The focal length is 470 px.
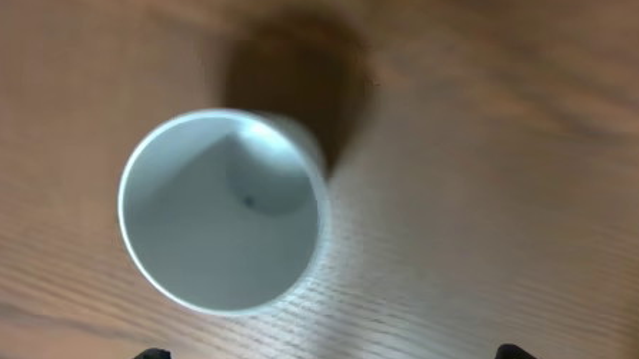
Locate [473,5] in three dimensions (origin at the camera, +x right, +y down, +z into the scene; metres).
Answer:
(0.072, -0.081, 0.219)

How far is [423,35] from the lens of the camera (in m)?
0.224

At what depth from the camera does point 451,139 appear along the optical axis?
0.233 metres

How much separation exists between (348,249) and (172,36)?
0.143 m

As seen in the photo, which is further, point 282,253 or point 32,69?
point 32,69

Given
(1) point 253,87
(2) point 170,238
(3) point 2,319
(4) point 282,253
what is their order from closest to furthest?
(2) point 170,238 → (4) point 282,253 → (1) point 253,87 → (3) point 2,319

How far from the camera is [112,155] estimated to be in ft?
0.845

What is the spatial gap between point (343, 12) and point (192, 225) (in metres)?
0.123

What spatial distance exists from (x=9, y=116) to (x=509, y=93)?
0.877ft

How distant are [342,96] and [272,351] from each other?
0.154 m

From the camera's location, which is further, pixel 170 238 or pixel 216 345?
pixel 216 345

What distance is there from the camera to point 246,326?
0.891 feet

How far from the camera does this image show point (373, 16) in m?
0.225

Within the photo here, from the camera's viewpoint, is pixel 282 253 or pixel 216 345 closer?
pixel 282 253

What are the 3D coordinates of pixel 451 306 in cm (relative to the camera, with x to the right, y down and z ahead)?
(7.3, 7.1, 25.3)

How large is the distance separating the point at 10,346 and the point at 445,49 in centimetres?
32.2

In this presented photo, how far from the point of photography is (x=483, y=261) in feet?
0.803

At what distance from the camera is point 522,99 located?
225 mm

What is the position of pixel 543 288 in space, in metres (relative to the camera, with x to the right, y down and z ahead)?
(0.120, 0.058, 0.244)

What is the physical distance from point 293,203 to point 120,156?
10.0 cm

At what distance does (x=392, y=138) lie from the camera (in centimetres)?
23.7

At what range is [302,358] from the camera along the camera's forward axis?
0.892 feet

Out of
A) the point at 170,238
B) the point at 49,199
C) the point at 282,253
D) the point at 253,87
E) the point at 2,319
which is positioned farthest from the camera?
the point at 2,319
